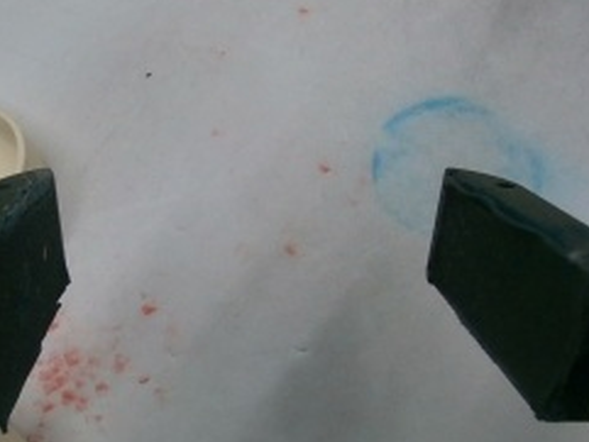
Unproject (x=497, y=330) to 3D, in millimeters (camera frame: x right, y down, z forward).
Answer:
(33, 18, 93)

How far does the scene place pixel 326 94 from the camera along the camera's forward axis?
0.601 ft

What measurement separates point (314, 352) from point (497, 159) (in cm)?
7.6

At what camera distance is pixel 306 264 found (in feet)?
0.506

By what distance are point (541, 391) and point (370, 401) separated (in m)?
0.057

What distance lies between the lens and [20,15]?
0.238 metres

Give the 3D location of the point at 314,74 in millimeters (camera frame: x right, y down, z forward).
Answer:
(6, -51, 188)

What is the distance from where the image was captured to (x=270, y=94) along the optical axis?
0.188 metres

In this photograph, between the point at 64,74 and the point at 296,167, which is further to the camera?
the point at 64,74

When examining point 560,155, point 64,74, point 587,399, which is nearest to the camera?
point 587,399

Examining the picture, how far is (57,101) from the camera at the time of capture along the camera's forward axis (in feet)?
0.674

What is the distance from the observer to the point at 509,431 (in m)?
0.127

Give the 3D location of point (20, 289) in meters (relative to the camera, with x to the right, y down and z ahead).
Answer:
(-0.047, 0.012, 0.085)

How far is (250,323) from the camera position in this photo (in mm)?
148

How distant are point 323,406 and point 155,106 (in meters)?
0.123

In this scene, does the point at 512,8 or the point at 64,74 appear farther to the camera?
the point at 64,74

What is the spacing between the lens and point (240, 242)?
0.161 metres

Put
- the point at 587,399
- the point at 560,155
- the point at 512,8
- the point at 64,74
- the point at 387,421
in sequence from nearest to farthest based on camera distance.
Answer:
the point at 587,399 → the point at 387,421 → the point at 560,155 → the point at 512,8 → the point at 64,74

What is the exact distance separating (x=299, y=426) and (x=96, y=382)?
6.0 centimetres

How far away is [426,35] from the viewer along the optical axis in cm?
18.8

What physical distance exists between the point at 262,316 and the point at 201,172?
0.056 metres

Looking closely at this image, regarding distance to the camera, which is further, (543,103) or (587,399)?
(543,103)
